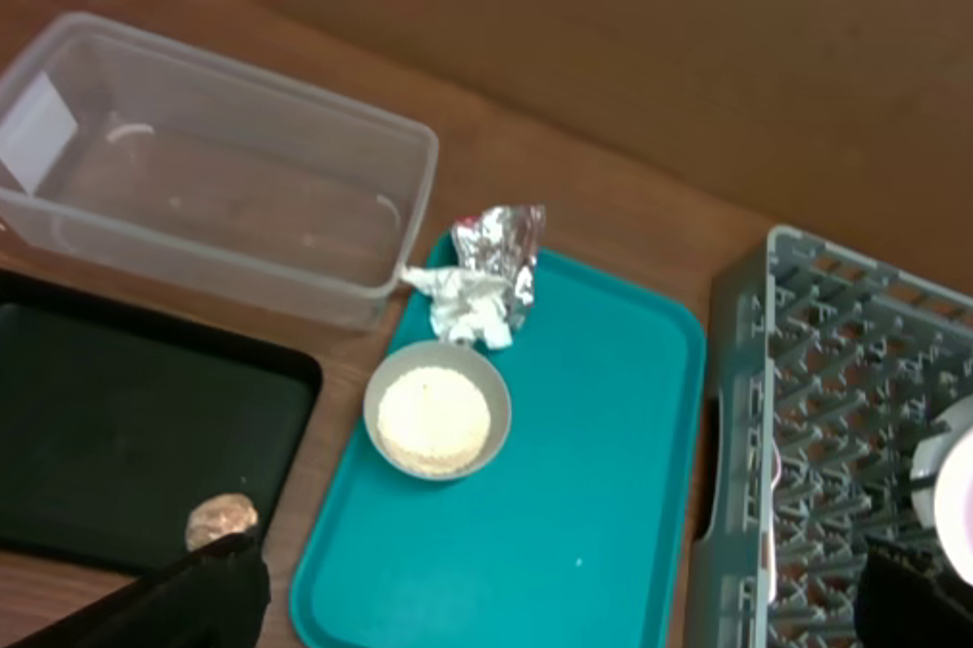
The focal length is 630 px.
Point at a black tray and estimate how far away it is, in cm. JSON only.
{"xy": [127, 412], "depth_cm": 48.4}
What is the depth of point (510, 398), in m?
0.590
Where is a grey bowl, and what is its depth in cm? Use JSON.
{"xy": [431, 354], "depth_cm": 55.0}
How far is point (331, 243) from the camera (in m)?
0.598
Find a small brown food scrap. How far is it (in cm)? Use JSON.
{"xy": [225, 516], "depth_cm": 46.1}
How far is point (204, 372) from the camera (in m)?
0.514
